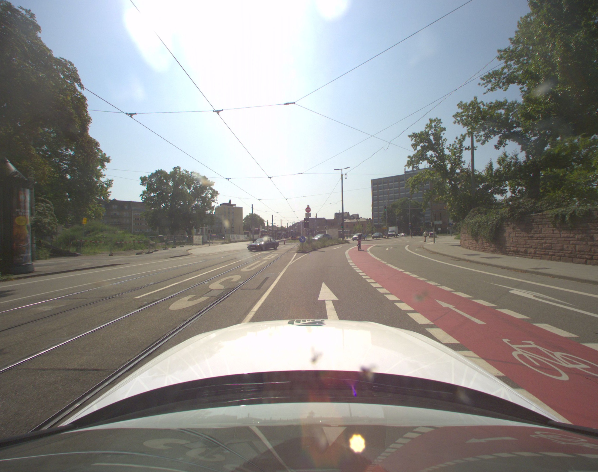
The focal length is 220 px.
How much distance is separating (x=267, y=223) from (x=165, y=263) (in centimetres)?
3048

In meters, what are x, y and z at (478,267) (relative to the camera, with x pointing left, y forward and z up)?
(-8.02, 10.21, -1.50)

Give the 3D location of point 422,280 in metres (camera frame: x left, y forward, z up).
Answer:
(-3.82, 7.20, -1.46)

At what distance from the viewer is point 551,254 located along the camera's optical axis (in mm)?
11091

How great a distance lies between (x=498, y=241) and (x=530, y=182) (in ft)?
42.0

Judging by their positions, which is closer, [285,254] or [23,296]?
[23,296]

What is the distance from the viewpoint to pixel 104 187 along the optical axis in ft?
92.7

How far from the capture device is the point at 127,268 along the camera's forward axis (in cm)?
1140

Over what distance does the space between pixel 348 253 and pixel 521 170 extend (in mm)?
21069

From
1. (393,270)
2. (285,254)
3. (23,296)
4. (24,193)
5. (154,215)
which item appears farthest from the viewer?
(154,215)

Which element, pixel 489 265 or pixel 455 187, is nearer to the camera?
pixel 489 265

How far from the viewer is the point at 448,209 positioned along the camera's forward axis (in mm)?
29360

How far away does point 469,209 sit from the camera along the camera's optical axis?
82.1 ft

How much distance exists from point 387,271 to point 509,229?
34.2ft

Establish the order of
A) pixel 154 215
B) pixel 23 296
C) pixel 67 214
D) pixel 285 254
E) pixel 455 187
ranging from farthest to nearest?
pixel 154 215 > pixel 67 214 > pixel 455 187 > pixel 285 254 > pixel 23 296

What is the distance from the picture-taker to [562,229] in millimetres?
10561

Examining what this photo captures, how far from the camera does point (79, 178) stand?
29.1 meters

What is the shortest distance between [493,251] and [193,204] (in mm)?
59928

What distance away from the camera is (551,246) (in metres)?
11.1

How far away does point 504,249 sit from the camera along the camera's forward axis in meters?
14.2

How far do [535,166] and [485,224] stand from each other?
13.1m

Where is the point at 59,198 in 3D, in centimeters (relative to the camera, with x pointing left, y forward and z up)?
(2624, 2406, 387)

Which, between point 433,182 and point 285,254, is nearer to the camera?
point 285,254
